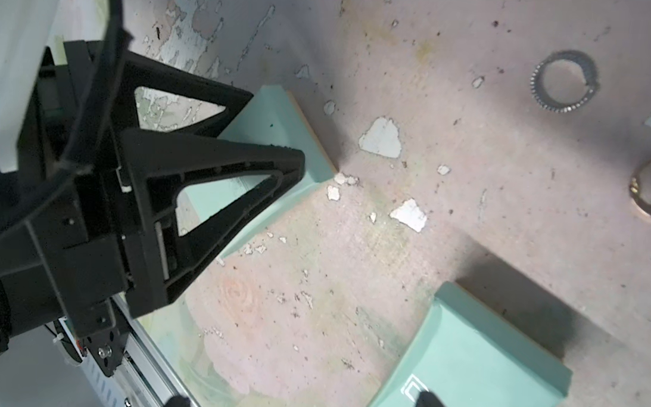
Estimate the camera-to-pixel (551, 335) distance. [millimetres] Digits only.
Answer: 170
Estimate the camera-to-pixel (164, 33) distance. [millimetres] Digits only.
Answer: 262
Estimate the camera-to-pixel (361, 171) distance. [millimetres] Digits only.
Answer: 201
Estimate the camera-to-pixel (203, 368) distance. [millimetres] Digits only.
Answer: 302
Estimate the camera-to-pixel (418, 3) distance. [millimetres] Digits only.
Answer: 172
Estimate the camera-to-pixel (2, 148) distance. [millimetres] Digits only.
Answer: 101
